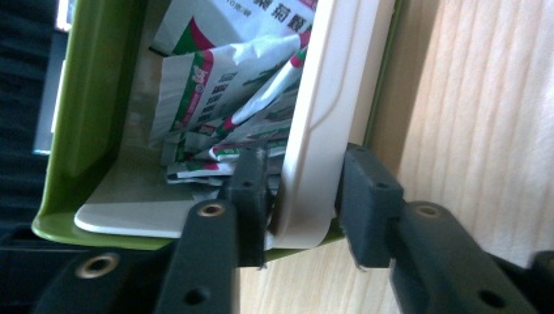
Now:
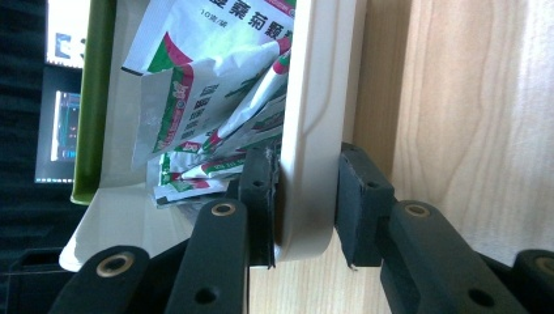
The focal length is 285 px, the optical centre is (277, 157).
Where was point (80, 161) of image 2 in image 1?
[57, 155]
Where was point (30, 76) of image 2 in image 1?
[38, 41]
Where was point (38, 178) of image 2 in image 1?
[37, 149]
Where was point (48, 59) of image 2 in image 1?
[58, 25]
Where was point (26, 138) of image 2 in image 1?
[29, 106]
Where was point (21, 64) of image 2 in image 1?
[29, 28]
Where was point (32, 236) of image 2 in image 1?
[27, 208]
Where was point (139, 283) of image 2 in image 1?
on the gripper
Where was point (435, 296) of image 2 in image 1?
on the gripper
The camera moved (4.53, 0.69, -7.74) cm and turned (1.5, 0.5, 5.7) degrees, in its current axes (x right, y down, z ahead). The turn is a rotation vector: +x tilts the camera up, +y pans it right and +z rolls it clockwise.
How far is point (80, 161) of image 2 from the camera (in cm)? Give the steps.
In image 1: (57, 155)
Lens distortion: small
Without the rotation = (57, 155) rotated by (-1.5, -0.5, -5.7) degrees = (54, 185)
Parallax in x = 54 - 80 = -26 px
Pixels from centre = 54 - 277 = -223 px
Depth = (focal length * move right - pixels from centre * move ahead) / parallax = (285 * 4.53 - (-223) * (-7.74)) / (-26) = (1291.05 - 1726.02) / (-26) = -434.97 / (-26) = 16.7 cm
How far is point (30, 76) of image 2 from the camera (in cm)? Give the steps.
In image 1: (38, 41)
Lens distortion: small
Without the rotation = (38, 41) rotated by (-1.5, -0.5, -5.7) degrees = (26, 73)
Parallax in x = 26 - 30 = -4 px, too small to triangulate
Depth ~ 158.0 cm
